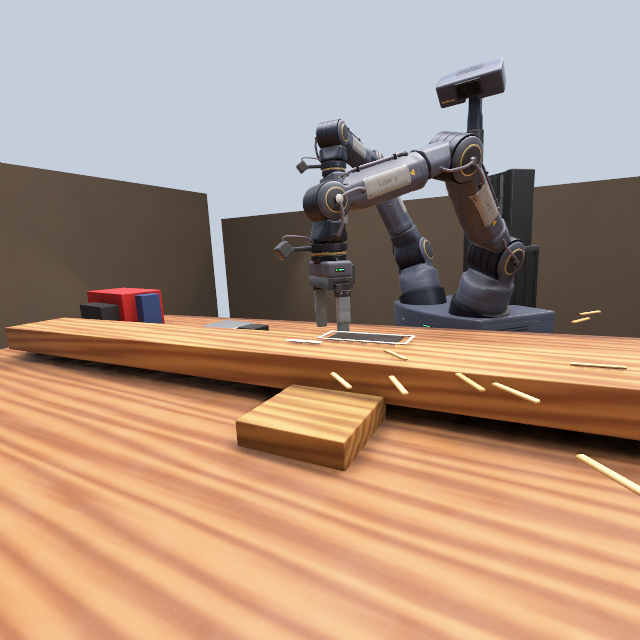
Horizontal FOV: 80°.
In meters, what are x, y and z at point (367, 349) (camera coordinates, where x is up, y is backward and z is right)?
(-0.041, -0.525, 0.065)

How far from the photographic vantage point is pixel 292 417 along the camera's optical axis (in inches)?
16.42

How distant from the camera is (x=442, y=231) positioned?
2563 mm

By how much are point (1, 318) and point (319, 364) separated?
220.4 cm

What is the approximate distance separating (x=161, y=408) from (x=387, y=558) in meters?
0.39

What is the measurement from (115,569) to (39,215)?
2.43 meters

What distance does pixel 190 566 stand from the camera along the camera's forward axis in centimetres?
26.1

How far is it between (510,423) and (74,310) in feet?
8.24

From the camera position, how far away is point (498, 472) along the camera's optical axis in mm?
351

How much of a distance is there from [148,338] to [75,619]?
1.597 feet

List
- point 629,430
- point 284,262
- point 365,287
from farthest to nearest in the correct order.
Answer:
point 284,262 > point 365,287 > point 629,430

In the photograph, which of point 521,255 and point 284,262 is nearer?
point 521,255

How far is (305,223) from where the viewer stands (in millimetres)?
3015

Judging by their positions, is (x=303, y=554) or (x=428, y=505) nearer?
(x=303, y=554)

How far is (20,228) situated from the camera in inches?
79.76

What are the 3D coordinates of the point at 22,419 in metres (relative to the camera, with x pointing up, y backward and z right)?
(-0.136, -0.521, -0.406)

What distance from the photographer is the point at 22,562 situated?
271 mm

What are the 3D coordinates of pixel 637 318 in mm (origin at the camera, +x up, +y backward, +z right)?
(9, -2173, 1805)

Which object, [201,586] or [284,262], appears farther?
[284,262]

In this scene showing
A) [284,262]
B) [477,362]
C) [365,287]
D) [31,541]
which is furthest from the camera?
[284,262]

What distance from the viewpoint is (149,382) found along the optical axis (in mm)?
651

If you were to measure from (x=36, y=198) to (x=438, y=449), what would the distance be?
8.228ft

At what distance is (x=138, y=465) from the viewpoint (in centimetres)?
39.1
